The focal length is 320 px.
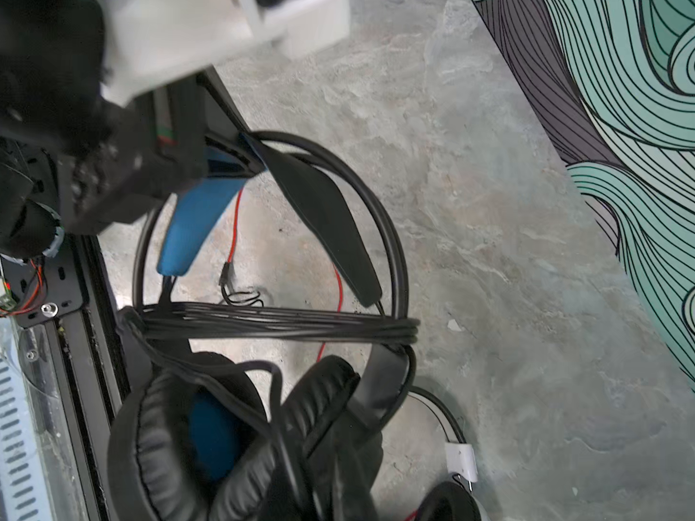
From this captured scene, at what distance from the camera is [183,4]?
10.2cm

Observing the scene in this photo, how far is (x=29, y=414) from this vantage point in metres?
0.321

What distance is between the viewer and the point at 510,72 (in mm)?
611

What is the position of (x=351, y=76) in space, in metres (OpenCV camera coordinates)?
(0.003, -0.280, 0.530)

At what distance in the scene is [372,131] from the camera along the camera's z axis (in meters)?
0.515

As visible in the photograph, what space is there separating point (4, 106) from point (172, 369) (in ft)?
0.443

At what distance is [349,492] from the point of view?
0.227 feet

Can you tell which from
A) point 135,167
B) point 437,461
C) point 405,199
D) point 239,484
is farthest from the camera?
point 405,199

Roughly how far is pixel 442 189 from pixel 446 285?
142 millimetres

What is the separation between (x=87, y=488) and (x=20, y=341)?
0.559ft

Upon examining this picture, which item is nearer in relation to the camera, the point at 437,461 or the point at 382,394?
the point at 382,394

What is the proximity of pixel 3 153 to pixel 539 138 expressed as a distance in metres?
0.720

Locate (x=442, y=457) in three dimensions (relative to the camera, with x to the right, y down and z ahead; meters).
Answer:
(0.117, 0.234, 0.424)

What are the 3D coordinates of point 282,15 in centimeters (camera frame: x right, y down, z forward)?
(-2.2, -7.5, 10.5)

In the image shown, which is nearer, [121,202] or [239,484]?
[121,202]

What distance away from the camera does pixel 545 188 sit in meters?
0.567

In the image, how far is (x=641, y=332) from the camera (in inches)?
21.37

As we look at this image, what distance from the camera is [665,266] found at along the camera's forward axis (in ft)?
1.761

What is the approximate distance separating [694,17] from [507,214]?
283 millimetres

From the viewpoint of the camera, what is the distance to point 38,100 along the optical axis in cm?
9.6

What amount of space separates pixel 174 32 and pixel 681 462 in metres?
0.743

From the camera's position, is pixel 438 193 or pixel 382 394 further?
pixel 438 193

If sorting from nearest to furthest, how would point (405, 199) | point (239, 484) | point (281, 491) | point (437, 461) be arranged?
point (281, 491), point (239, 484), point (437, 461), point (405, 199)
